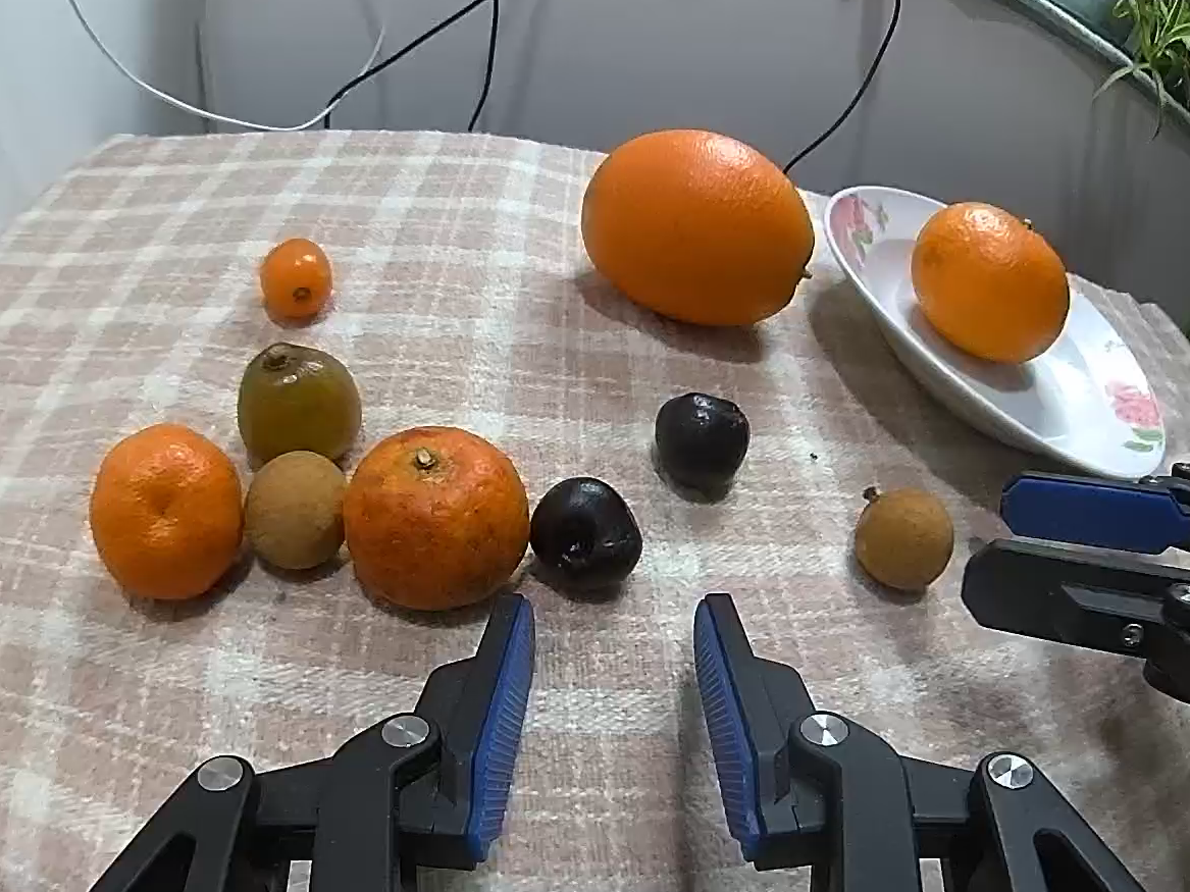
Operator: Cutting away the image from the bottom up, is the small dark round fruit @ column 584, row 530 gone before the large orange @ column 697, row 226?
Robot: yes
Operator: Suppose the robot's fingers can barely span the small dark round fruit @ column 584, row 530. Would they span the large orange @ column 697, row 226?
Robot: no
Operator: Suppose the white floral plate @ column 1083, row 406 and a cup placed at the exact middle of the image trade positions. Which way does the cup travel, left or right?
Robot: right
